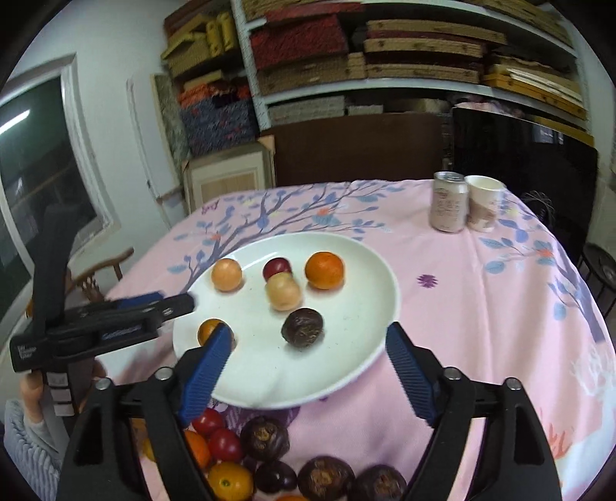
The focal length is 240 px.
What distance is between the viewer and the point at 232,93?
1180mm

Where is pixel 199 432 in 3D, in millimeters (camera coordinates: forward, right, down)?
(149, -95, 145)

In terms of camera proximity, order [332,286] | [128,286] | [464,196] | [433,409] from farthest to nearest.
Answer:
[128,286], [464,196], [332,286], [433,409]

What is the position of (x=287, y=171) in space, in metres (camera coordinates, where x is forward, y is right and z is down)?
(1.135, -0.112, -0.466)

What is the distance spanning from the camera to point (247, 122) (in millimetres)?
1145

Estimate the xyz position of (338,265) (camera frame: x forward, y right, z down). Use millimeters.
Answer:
(268, 32, 2)

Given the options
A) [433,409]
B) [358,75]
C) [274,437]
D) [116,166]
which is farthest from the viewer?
[116,166]

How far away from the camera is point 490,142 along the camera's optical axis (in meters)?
0.680

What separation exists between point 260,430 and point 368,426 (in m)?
0.088

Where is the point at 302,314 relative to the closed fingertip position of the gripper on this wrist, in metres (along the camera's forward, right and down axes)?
(0.080, -0.007, 0.009)

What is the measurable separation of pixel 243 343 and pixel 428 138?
108.1 centimetres

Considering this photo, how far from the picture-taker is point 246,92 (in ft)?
3.626

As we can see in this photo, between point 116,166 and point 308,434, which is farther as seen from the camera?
point 116,166

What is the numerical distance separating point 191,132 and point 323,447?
168.9cm

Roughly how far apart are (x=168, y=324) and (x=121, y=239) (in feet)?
3.697

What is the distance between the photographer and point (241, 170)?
1172 mm

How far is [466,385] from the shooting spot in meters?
0.062

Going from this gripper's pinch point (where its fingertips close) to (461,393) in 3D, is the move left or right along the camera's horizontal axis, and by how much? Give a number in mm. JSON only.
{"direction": "right", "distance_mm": 51}

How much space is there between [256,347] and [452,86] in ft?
3.983

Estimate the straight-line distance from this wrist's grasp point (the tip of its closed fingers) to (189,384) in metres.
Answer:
0.075

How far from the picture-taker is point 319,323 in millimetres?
209

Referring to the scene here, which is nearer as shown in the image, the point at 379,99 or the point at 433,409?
the point at 433,409

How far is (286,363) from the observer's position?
215 millimetres

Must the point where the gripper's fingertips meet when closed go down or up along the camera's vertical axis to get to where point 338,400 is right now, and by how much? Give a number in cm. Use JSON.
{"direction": "down", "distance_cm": 8.3}

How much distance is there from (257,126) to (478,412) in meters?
1.404

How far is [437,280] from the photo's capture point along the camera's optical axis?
0.272 meters
